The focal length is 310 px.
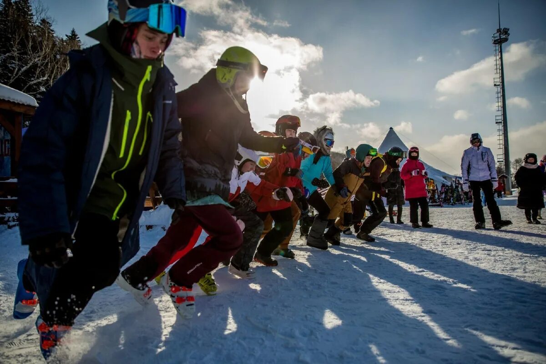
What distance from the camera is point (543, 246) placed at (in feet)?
14.0

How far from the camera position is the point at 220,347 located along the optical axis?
1668 mm

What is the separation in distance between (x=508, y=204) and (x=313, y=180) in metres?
14.4

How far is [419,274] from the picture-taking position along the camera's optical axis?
312 centimetres

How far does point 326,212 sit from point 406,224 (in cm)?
468

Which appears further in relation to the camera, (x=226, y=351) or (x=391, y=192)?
(x=391, y=192)

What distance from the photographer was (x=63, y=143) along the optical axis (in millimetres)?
1418

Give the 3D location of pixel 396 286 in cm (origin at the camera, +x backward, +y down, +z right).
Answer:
(-275, 91, 108)

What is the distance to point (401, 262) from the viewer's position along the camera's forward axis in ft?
12.2

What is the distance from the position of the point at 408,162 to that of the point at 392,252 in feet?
12.8

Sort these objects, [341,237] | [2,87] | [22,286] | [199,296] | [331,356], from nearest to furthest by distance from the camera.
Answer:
1. [331,356]
2. [22,286]
3. [199,296]
4. [341,237]
5. [2,87]

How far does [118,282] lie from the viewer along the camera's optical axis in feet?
7.66

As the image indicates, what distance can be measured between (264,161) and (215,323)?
96.2 inches

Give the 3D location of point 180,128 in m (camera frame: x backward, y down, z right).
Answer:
(-2.02, -0.34, -0.59)

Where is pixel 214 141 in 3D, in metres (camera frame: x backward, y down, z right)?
(-2.30, -0.29, -0.43)

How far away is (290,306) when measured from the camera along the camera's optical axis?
2291 millimetres

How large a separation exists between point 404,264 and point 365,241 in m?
2.12

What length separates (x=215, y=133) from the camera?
230 cm

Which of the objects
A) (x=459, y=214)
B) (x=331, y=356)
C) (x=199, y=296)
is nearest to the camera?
(x=331, y=356)

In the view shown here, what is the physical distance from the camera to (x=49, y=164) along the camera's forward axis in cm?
135

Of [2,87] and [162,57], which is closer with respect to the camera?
[162,57]

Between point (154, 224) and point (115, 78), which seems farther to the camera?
point (154, 224)

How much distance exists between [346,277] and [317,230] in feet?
6.22
